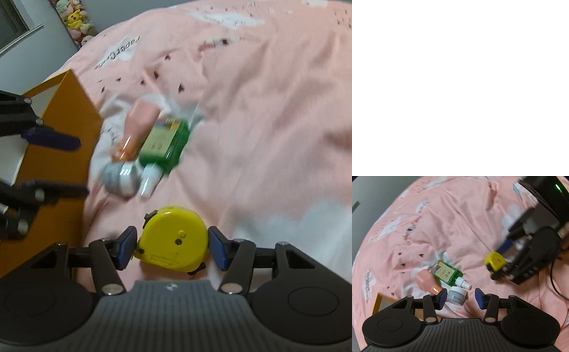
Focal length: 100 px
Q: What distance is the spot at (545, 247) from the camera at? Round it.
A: approx. 9 centimetres
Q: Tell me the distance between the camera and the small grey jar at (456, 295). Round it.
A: approx. 21 centimetres
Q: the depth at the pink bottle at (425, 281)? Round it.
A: approx. 24 centimetres
